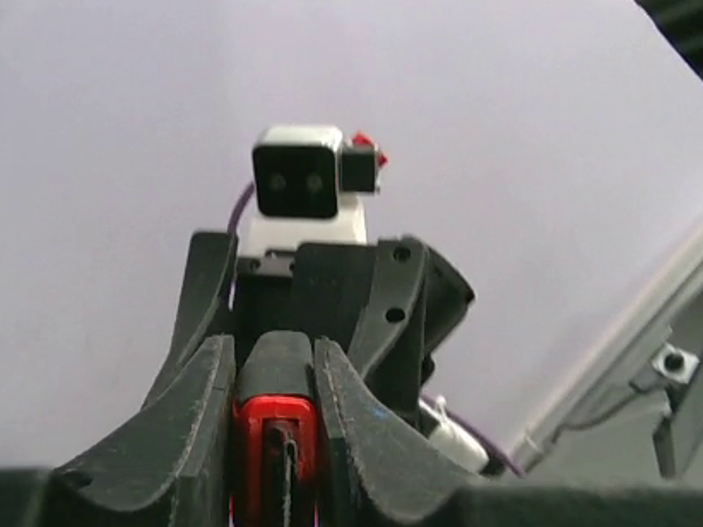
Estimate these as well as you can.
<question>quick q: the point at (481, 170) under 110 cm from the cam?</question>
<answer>yep</answer>
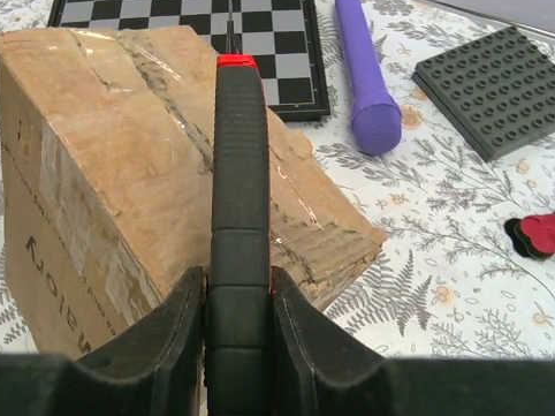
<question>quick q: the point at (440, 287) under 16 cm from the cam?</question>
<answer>nope</answer>
